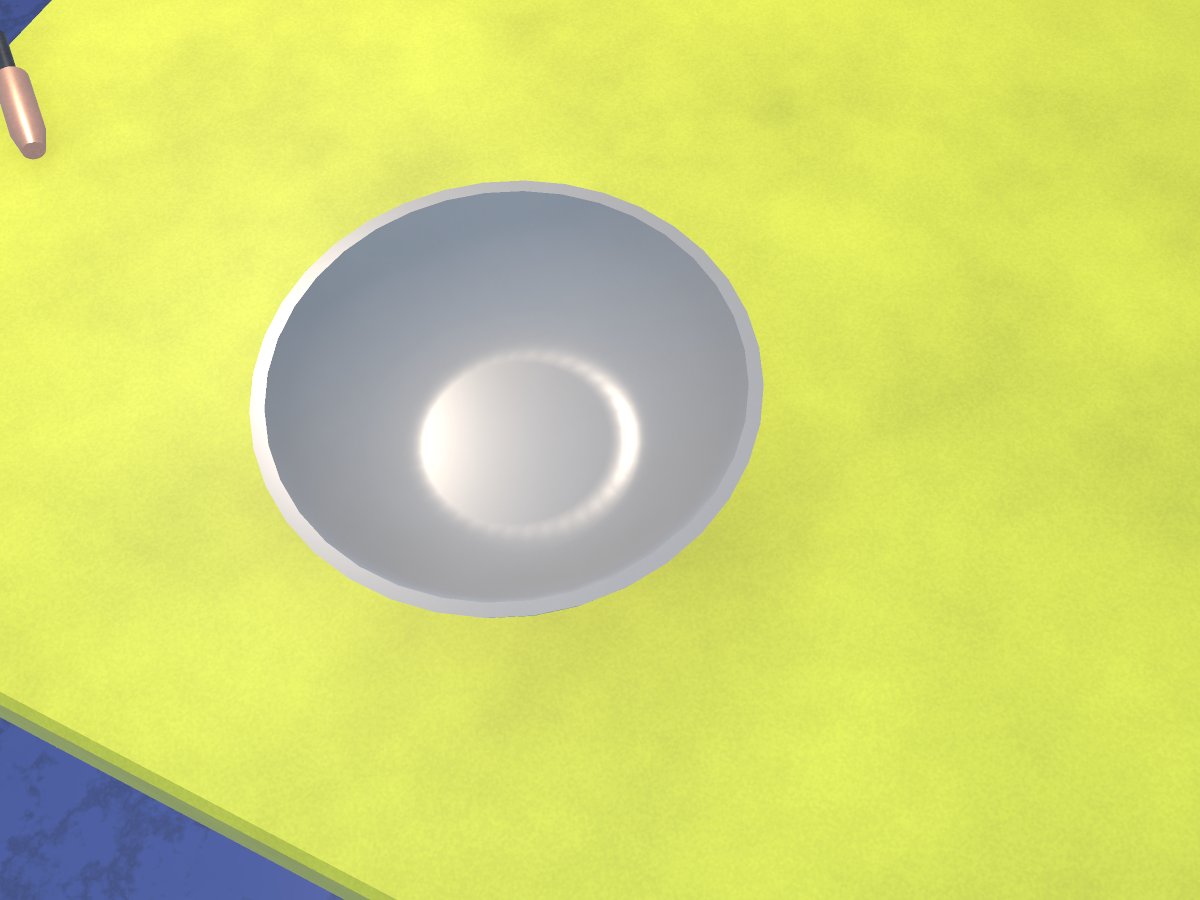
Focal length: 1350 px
### What's the camera depth reading for pixel (493, 363)?
30.4 centimeters.

### What's the camera depth reading for the bowl near (506, 399)?
29.9 centimeters.

### What's the camera depth reading for the plug near (20, 105)?
34.0 centimeters.

### What's the camera depth reading for pixel (581, 244)?
30.1 centimeters.

### What's the camera depth reading for pixel (597, 483)?
28.8 centimeters.

### What's the camera depth reading for pixel (473, 203)?
29.7 centimeters.

### Depth to pixel (1142, 204), please.
It's about 32.6 centimeters away.

